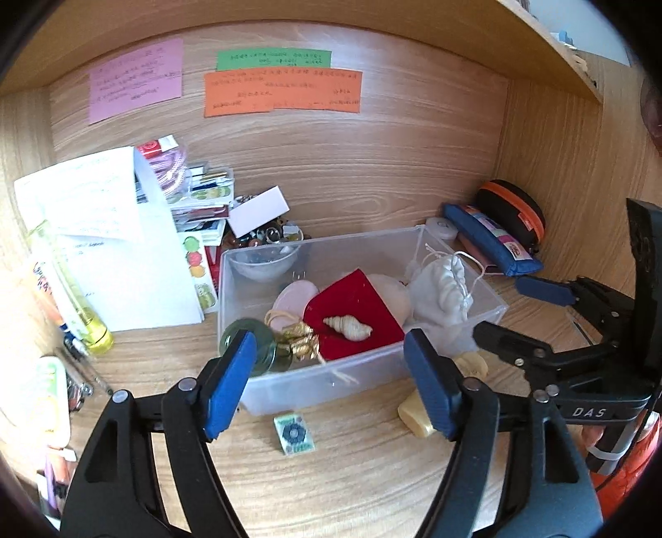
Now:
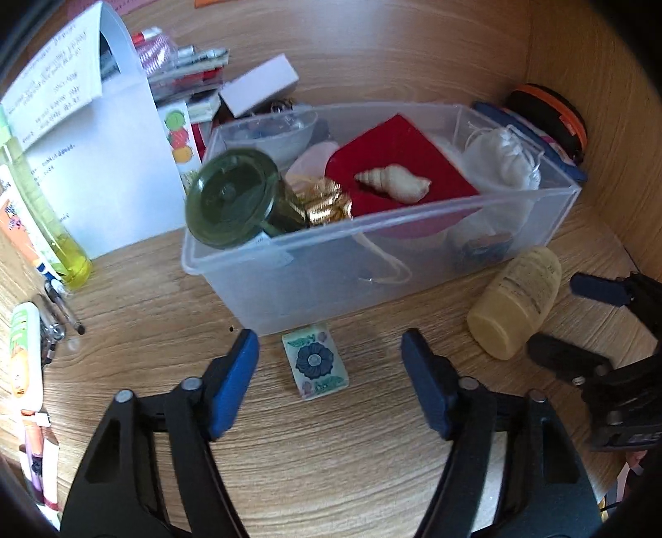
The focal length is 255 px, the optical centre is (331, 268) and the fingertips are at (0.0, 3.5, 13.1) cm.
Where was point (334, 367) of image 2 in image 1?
[306, 438]
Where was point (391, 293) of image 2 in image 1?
[348, 391]
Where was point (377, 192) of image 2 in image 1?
[337, 333]
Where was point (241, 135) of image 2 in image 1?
[242, 257]
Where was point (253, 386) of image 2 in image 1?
[253, 447]
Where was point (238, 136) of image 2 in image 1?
[240, 258]
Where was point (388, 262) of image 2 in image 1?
[343, 379]
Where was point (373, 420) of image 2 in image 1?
[330, 470]
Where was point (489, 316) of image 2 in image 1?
[412, 412]
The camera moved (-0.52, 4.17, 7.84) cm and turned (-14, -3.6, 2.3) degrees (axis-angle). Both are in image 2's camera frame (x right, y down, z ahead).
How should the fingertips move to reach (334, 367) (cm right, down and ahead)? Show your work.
Same point in image 1: (306, 438)
Lens distortion: too large to triangulate
Depth by eye ≈ 11.9 cm
Right of the camera ≈ 0.2 cm
Down from the camera ≈ 4.9 cm
From the fingertips = (right, down, depth) - fingertips = (0.2, 4.9, 11.9) - (0.0, 3.5, 13.1) = (0.2, 1.4, -1.2) cm
Between the fingers? maybe
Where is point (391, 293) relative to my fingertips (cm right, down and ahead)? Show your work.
Same point in image 1: (348, 391)
Lens distortion: too large to triangulate
Depth by eye ≈ 14.6 cm
Right of the camera = (x - centre x) · depth / focal length = (391 - 331) · 14.6 / 255 = 3.4 cm
Down from the camera = (y - centre y) · depth / focal length = (293 - 268) · 14.6 / 255 = 1.4 cm
From the fingertips = (right, down, depth) - fingertips = (3.4, 1.4, 14.6) - (0.0, 3.5, 13.1) = (3.4, -2.1, 1.5) cm
Between the fingers? no
